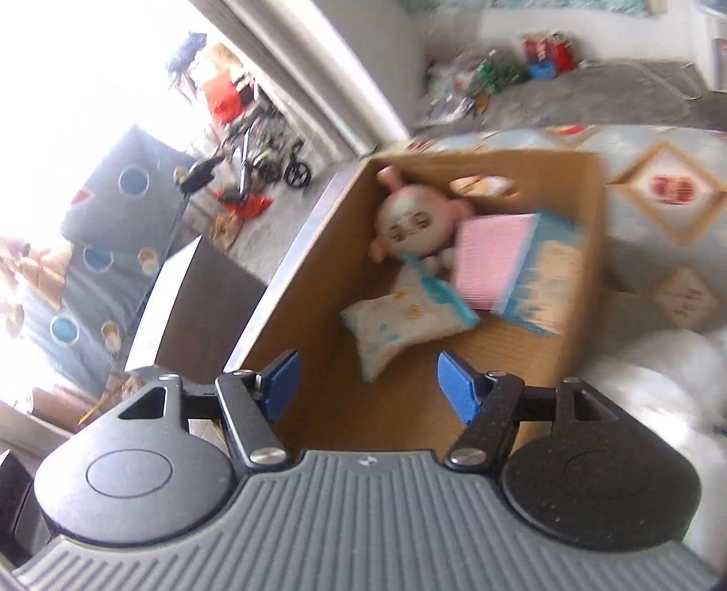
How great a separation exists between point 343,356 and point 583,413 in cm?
37.3

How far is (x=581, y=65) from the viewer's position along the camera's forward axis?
1.260 metres

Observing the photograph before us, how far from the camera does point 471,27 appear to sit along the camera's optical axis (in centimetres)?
144.3

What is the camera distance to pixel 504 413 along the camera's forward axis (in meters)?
0.069

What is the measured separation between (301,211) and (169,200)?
116.9cm

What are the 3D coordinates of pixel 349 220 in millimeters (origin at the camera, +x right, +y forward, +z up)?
(-25, 436, 73)

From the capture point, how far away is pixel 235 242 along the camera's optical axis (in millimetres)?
2152

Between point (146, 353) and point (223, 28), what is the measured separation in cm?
150.9

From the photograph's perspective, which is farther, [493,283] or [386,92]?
[386,92]

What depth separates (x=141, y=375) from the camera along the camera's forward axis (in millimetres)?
1173

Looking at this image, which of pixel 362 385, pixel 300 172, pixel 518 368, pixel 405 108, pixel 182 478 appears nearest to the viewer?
pixel 182 478

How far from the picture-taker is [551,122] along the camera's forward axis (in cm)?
118.6

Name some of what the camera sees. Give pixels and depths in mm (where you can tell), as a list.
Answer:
- pink pack (491, 259): 337 mm
- star pillow (400, 318): 381 mm
- cardboard box (595, 237)
- plush doll (409, 223): 400 mm

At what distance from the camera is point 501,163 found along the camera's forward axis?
1.042 feet

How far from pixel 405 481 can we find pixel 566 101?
1.677 meters

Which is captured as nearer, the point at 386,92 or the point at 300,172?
the point at 386,92

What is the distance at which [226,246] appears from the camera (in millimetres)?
2160

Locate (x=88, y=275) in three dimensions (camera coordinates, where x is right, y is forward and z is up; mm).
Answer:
(-1917, 1738, 14)
